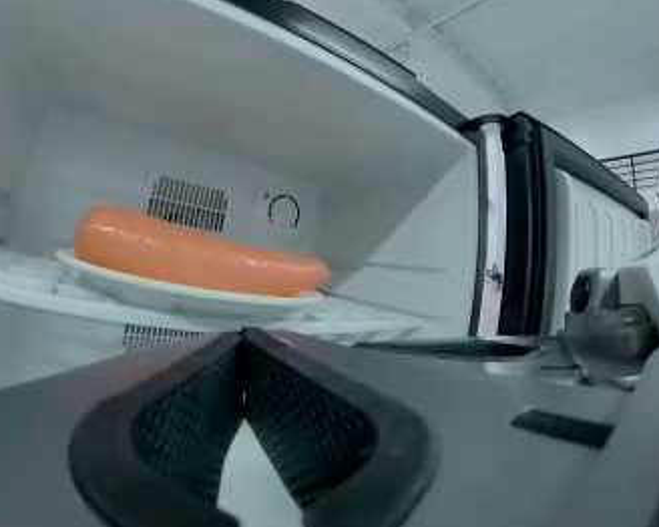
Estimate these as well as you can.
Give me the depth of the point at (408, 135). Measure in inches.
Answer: 9.1 in
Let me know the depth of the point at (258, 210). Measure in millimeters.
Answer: 347 mm
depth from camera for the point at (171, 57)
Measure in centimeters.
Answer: 12.9 cm
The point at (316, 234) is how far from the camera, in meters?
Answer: 0.399 m
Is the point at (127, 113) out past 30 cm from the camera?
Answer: no
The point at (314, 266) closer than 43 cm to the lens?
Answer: yes
